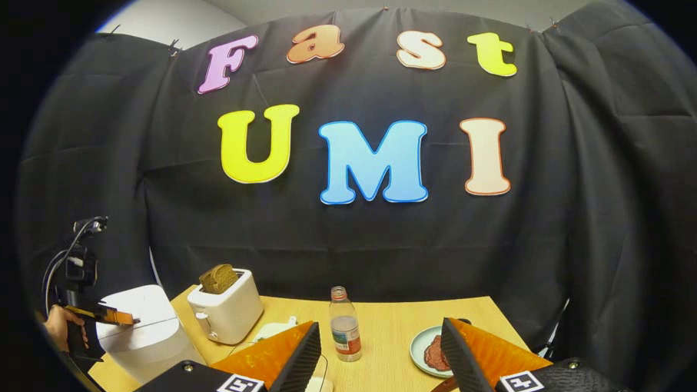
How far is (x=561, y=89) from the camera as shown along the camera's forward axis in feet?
2.16

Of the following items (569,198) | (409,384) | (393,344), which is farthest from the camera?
(569,198)

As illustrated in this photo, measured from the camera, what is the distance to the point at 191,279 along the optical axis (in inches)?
32.93

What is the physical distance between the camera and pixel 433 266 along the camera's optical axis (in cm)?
76.3

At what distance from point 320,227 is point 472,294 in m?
0.61

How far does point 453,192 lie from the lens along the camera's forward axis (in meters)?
0.75

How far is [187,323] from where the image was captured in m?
0.56

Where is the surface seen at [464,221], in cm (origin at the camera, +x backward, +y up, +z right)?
(-74.8, -9.2, 38.2)

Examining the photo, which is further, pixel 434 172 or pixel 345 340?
pixel 434 172

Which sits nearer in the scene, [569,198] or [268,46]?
[569,198]

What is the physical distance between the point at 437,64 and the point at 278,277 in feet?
3.53

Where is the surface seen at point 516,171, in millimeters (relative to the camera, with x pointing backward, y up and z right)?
(-721, 117, 582)

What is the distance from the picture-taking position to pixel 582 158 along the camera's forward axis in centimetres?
58.5

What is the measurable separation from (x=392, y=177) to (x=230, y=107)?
69.1cm

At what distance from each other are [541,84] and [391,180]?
0.81 metres

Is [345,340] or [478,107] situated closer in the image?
[345,340]

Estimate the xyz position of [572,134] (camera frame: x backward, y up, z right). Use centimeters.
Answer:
(-64.8, 32.1, 86.6)

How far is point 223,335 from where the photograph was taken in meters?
0.47

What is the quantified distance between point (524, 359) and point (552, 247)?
0.89 m

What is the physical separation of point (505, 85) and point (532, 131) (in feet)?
0.77

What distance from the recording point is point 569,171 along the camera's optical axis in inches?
25.47

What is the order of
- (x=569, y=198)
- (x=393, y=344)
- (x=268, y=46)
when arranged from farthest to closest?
(x=268, y=46)
(x=569, y=198)
(x=393, y=344)

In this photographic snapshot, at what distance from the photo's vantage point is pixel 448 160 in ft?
2.48
